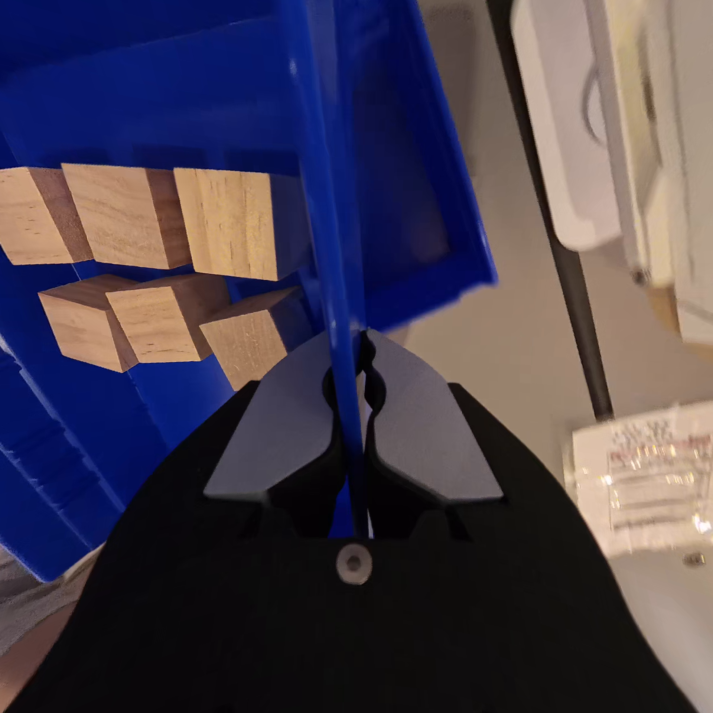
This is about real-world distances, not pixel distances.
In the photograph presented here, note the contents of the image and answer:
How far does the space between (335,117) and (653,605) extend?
3.274ft

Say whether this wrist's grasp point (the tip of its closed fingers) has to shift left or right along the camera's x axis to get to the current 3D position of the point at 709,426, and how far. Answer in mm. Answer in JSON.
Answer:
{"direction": "right", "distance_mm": 466}

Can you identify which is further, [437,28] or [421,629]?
[437,28]

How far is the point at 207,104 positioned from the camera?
0.128m

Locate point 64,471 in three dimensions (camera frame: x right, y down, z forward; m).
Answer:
(-0.179, 0.071, 0.184)

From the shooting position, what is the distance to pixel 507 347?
14.82 inches

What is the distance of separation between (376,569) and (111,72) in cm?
20.4

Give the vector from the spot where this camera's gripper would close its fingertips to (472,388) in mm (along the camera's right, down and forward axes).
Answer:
(158, 54, 265)

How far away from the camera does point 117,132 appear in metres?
0.136

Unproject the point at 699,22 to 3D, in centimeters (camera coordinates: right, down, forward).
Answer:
(15.3, -14.8, 13.3)

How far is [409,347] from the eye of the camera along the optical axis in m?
0.391

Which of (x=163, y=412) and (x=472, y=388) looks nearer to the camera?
(x=163, y=412)

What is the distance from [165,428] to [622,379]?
1.653ft

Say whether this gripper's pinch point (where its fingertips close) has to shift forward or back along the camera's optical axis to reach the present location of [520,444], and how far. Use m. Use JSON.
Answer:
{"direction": "back", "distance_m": 0.068}

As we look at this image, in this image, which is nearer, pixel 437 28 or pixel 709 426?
pixel 437 28

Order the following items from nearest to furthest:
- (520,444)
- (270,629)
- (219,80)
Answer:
(270,629) → (520,444) → (219,80)

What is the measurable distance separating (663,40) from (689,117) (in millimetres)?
38

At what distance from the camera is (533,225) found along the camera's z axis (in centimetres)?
31.5

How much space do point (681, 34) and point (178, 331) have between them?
273mm

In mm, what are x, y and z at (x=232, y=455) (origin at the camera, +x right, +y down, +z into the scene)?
(-29, 23, 70)

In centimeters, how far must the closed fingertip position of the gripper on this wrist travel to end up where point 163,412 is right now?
16.2

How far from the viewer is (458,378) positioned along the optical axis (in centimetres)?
40.3

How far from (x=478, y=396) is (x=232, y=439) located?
0.394 meters

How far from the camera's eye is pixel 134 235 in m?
0.126

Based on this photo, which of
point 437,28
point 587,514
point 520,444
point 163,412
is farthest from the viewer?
point 587,514

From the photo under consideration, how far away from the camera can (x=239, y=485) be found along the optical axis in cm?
6.4

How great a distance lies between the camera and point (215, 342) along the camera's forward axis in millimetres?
142
